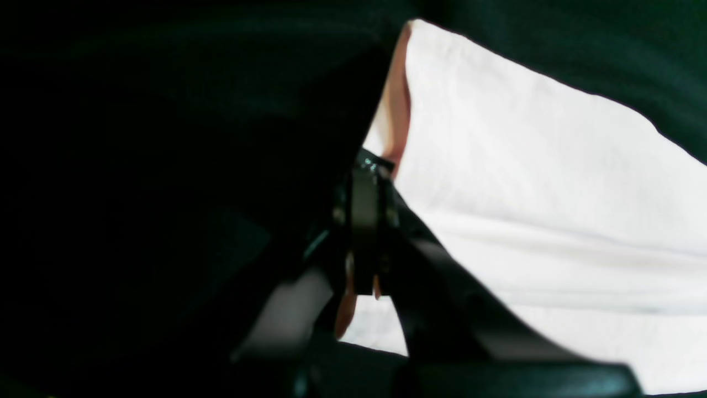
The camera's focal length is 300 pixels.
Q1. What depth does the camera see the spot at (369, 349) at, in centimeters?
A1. Looks like 16.9 centimeters.

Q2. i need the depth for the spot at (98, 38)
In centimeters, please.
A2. That's 14.0 centimeters.

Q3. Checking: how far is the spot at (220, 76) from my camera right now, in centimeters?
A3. Roughly 14.8 centimeters.

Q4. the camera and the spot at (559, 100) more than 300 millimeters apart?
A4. No.

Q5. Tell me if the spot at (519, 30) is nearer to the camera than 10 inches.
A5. Yes.

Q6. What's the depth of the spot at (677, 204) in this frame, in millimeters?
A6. 177 millimeters, roughly.

